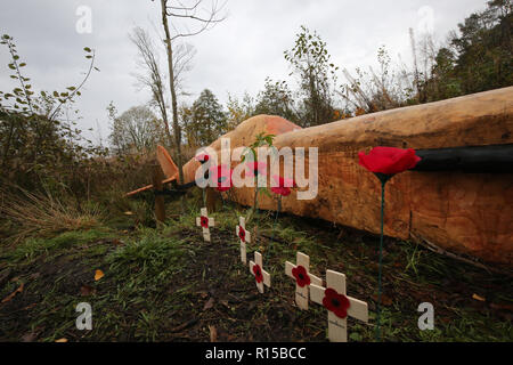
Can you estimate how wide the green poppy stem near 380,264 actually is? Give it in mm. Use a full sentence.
A gripper closing on the green poppy stem near 380,264 needs an opening of about 4 millimetres.

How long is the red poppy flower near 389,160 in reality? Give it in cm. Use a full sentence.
In real life, the red poppy flower near 389,160 is about 7.0 centimetres long.

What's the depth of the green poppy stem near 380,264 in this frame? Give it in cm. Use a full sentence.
The z-distance from the camera to the green poppy stem near 380,264 is 32.6 centimetres.

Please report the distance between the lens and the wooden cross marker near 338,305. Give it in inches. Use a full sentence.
Seen from the camera, the wooden cross marker near 338,305 lies at a depth of 13.4 inches.

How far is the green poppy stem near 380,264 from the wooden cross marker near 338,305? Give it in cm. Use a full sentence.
Going straight from the green poppy stem near 380,264 to the wooden cross marker near 338,305 covers 7.4 centimetres.

